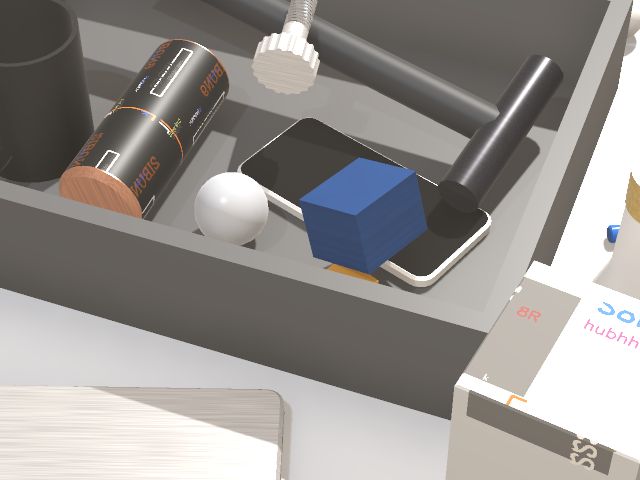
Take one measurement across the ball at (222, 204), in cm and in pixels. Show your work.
Actual size ≈ 4.1 cm
Endpoints: (196, 197), (266, 216)
Apparent size = √((266 − 196)² + (216 − 197)²) = 73 px
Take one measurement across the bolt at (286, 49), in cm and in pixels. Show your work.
Actual size ≈ 4.8 cm
Endpoints: (286, 16), (286, 93)
Apparent size = 93 − 16 = 77 px
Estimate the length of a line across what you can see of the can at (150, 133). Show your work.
Actual size ≈ 5.2 cm
Endpoints: (112, 108), (185, 157)
Apparent size = √((185 − 112)² + (157 − 108)²) = 88 px
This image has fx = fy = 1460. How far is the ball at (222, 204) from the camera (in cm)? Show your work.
Distance = focal length × actual size ÷ apparent size = 1460 × 4.1 ÷ 73 = 82.0 cm
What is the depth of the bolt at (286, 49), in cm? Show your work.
Distance = focal length × actual size ÷ apparent size = 1460 × 4.8 ÷ 77 = 91.0 cm
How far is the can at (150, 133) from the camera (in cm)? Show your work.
Distance = focal length × actual size ÷ apparent size = 1460 × 5.2 ÷ 88 = 86.3 cm
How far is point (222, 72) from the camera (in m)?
0.91
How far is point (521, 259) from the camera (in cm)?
74.4
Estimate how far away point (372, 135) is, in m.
0.92
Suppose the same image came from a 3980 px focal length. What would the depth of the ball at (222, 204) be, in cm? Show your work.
Distance = focal length × actual size ÷ apparent size = 3980 × 4.1 ÷ 73 = 223.5 cm
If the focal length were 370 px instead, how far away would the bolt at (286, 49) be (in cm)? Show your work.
Distance = focal length × actual size ÷ apparent size = 370 × 4.8 ÷ 77 = 23.1 cm
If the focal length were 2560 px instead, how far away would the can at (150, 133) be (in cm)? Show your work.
Distance = focal length × actual size ÷ apparent size = 2560 × 5.2 ÷ 88 = 151.3 cm
